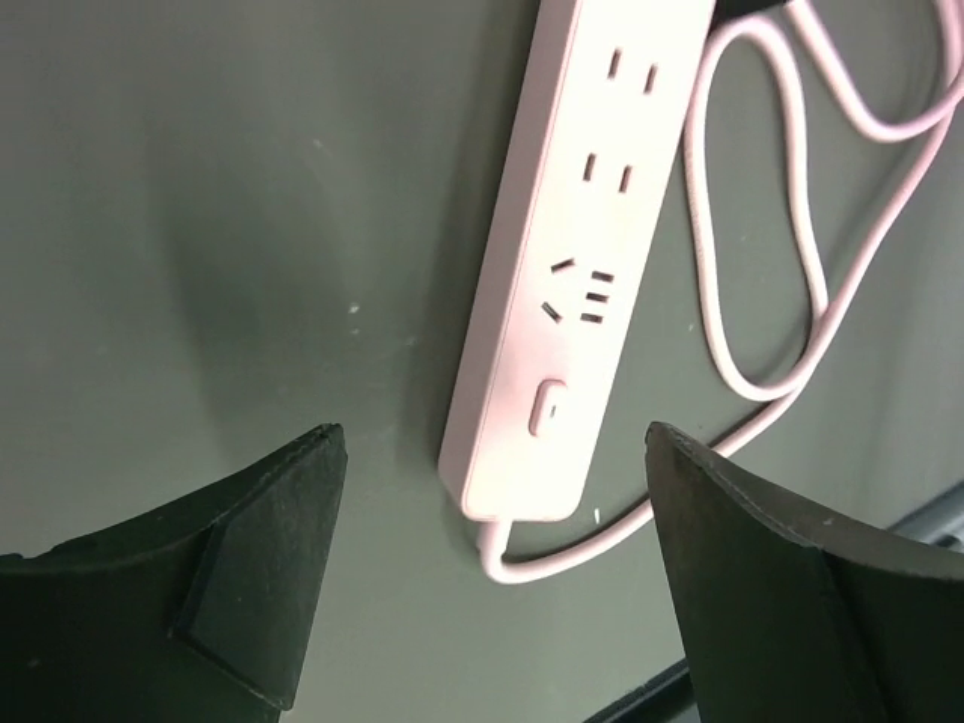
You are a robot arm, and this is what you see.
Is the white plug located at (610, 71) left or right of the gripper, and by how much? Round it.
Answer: Right by 3 cm
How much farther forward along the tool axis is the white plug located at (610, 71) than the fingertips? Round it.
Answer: 8 cm
